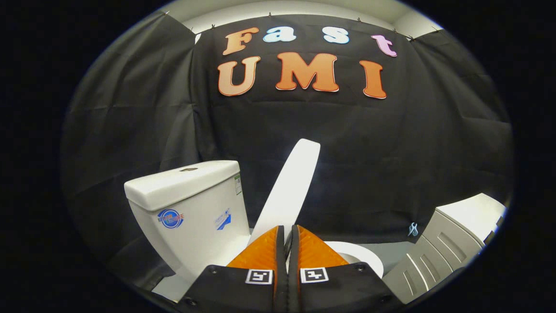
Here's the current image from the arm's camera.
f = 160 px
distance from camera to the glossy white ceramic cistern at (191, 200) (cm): 28.7
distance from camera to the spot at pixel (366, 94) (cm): 82.9
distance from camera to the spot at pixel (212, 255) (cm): 30.2
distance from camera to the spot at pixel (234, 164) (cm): 49.5
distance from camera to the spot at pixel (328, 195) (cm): 97.8
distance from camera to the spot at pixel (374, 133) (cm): 85.6
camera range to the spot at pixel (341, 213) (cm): 97.5
